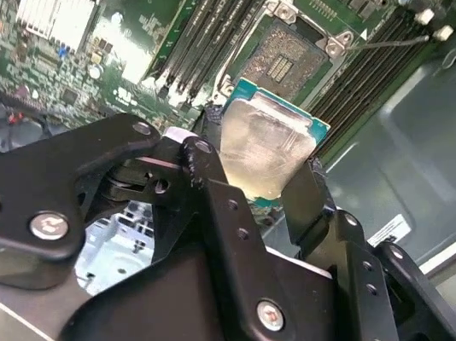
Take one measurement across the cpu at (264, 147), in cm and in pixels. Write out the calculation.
Real size ≈ 4.1 cm
Endpoints: (220, 123), (299, 167)
Apparent size = sqrt((299 - 220)^2 + (167 - 123)^2) = 90 px
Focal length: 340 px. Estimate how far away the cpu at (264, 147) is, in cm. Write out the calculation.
Depth = focal length * real size / apparent size = 340 * 4.1 / 90 = 15.5 cm
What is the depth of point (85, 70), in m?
0.266
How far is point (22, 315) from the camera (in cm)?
5.5
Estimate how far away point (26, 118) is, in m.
0.285
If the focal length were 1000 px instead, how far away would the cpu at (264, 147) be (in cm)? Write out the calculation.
Depth = focal length * real size / apparent size = 1000 * 4.1 / 90 = 45.6 cm
